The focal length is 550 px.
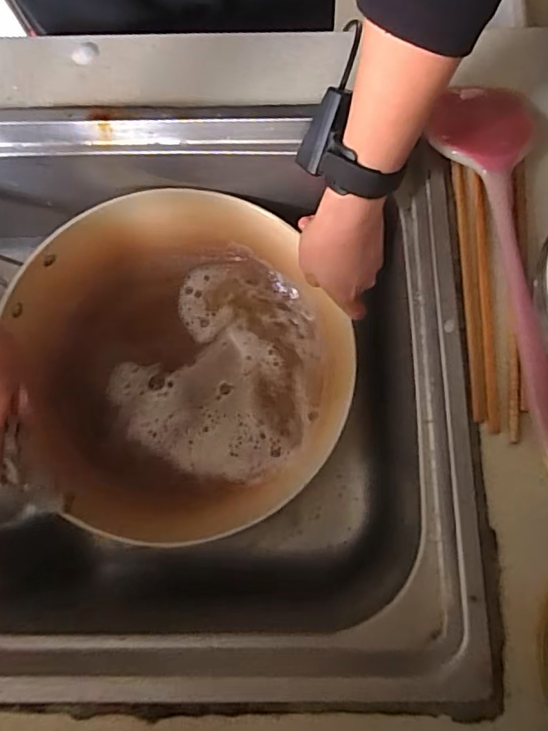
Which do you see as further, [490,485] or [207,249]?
[207,249]

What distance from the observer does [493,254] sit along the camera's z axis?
1.308ft

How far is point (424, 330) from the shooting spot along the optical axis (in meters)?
0.413

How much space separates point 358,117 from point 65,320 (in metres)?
0.344

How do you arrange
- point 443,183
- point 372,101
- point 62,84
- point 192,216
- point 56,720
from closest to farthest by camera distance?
1. point 372,101
2. point 56,720
3. point 443,183
4. point 62,84
5. point 192,216

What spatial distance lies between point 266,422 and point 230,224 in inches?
8.47

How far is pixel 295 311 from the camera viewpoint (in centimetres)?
58.6

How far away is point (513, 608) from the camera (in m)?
0.363

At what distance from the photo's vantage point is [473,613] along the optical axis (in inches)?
14.09

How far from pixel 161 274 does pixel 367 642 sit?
1.292ft

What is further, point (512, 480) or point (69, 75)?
point (69, 75)

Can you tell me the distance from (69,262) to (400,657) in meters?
0.433

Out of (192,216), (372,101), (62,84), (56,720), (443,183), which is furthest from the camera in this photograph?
(192,216)

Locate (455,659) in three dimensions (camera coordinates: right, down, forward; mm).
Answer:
(111, 175, 356)

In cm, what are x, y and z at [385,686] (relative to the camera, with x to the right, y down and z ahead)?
(6.9, 19.0, 36.0)

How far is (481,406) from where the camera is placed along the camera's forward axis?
0.385m

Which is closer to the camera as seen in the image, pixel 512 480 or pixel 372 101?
pixel 372 101

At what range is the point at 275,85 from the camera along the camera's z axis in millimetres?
458

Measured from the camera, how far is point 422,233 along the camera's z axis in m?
0.421

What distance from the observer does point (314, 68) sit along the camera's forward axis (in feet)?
1.492

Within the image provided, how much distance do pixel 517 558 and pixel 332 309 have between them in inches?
11.31

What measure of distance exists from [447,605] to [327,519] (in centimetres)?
19.8

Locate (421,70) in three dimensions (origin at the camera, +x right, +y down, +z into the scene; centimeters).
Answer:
(9.0, -18.0, 30.9)
